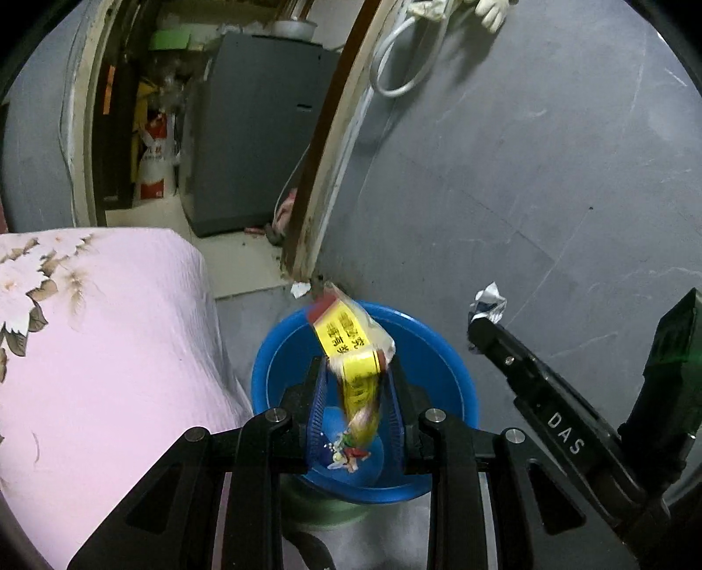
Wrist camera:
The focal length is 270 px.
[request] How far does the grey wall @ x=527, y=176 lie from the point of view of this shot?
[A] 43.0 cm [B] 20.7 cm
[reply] [A]
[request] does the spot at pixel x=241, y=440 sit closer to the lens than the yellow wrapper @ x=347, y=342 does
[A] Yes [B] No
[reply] [A]
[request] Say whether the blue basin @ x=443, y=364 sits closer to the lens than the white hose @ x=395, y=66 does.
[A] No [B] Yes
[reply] [B]
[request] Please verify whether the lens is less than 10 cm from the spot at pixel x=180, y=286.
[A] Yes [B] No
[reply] [B]
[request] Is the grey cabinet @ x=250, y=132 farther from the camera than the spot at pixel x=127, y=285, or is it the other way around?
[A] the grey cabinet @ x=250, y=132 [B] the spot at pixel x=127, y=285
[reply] [A]
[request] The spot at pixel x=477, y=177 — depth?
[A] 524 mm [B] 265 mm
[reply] [A]
